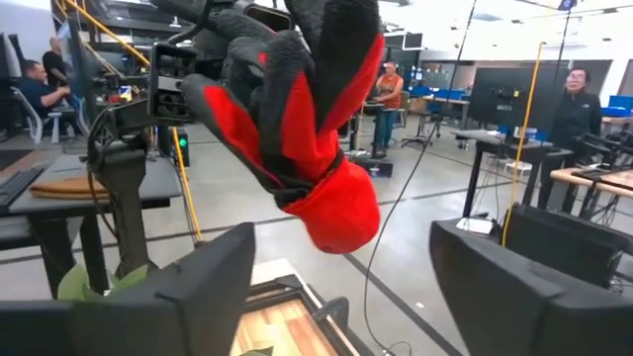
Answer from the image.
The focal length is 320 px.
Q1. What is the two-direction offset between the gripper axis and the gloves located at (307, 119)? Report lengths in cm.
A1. 1.4 cm to the left, 2.8 cm up

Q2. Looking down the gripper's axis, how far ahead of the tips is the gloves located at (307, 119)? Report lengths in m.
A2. 0.064 m

